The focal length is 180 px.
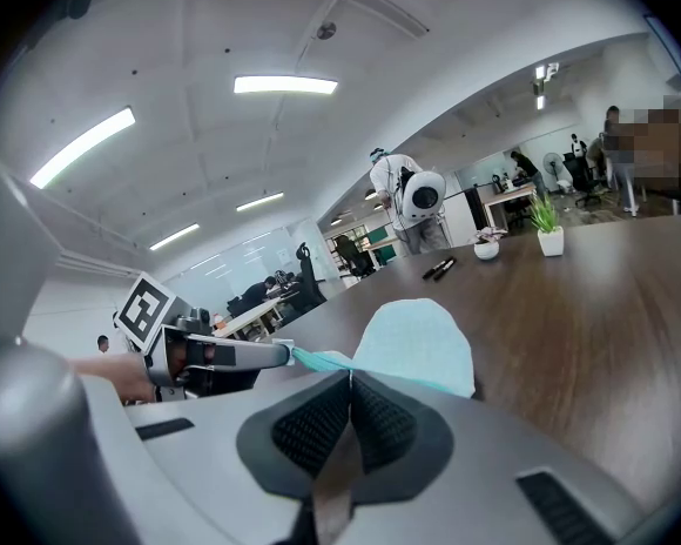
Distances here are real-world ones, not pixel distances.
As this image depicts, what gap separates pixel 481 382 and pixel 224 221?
6022mm

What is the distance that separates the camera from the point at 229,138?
2591mm

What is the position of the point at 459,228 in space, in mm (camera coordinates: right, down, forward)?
(1803, -698, 2352)

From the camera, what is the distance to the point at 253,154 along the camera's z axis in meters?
3.359

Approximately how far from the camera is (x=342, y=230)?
22.391 feet

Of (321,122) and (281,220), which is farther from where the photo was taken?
(281,220)

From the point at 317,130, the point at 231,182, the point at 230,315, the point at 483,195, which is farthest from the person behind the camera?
the point at 230,315

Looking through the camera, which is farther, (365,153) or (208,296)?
(208,296)

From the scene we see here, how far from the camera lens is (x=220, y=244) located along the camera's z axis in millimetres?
4576

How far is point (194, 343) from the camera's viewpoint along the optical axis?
5.54 inches

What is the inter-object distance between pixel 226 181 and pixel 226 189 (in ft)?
1.074

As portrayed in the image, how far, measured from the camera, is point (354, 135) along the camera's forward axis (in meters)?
3.112

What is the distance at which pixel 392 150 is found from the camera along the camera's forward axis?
2.689 metres

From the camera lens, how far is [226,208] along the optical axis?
4.718 metres

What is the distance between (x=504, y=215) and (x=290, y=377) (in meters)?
4.054

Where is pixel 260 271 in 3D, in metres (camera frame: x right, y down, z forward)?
(-2.368, -0.035, 5.012)

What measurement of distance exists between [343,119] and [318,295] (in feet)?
11.800
